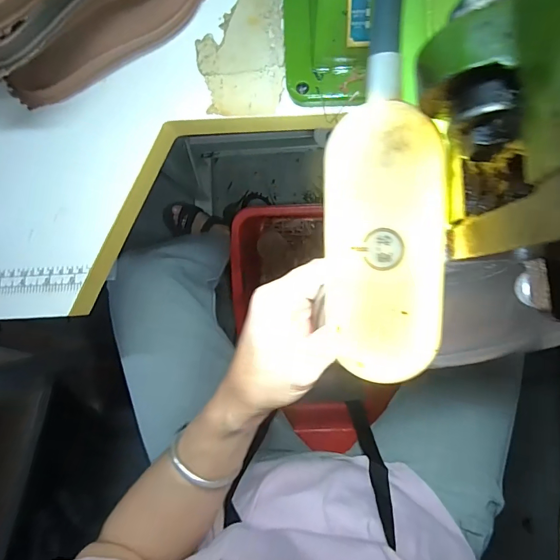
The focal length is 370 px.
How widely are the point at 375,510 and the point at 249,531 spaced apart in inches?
5.01

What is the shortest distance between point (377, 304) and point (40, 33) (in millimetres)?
425

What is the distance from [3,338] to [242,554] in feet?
2.958

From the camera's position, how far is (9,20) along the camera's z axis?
0.329 m

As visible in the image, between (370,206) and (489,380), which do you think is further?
(489,380)

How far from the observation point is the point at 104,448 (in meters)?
0.987

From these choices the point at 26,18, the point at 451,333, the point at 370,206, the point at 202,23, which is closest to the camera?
the point at 370,206

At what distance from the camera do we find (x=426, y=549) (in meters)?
0.391

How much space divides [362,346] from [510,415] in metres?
0.531

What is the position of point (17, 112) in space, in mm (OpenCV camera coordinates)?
(-282, -186, 410)

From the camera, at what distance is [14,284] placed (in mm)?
407

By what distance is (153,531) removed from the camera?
0.313m

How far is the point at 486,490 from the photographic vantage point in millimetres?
469

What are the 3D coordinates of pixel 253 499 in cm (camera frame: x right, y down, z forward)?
(-2.3, 21.8, 40.9)

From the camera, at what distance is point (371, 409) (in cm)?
59.0

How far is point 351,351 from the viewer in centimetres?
11.3

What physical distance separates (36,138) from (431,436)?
59.5 centimetres

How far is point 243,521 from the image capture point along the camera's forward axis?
38.1cm

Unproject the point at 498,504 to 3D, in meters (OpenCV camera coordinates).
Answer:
(0.280, 0.278, 0.479)

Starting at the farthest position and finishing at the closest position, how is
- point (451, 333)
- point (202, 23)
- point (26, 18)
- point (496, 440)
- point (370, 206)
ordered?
1. point (496, 440)
2. point (202, 23)
3. point (26, 18)
4. point (451, 333)
5. point (370, 206)

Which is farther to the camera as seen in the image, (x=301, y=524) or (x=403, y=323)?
(x=301, y=524)

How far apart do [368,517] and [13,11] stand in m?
0.575
